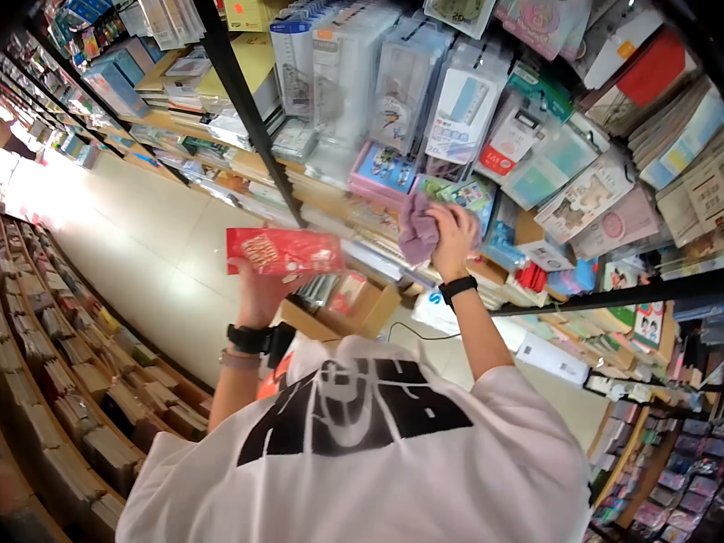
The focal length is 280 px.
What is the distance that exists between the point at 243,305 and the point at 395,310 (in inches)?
40.90

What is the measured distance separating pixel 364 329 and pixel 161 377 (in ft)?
3.429

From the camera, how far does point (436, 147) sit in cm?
41.3

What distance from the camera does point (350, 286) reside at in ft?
4.146

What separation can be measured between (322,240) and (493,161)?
12.53 inches

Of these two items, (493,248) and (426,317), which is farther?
(426,317)

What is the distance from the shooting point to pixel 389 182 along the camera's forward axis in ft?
1.882

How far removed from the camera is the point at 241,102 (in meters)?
0.444

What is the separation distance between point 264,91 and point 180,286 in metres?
1.291

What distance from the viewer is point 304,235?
0.452 m

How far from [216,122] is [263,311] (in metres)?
0.566

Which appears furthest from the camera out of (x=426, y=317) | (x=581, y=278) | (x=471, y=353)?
(x=426, y=317)

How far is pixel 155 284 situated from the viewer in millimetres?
1381

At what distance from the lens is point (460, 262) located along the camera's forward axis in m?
0.475

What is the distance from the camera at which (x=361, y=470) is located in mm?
168

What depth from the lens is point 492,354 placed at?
0.405 m

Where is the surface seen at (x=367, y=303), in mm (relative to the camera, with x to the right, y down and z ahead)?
(24, 147, 1273)

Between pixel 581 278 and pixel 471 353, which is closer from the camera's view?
pixel 471 353

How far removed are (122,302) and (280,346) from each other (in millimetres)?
1816

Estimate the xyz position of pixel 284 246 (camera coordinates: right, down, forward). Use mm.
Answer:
(-120, -39, 424)

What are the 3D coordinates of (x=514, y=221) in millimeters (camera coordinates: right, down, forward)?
(359, -122, 591)

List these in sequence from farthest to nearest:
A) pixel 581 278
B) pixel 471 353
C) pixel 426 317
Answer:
1. pixel 426 317
2. pixel 581 278
3. pixel 471 353
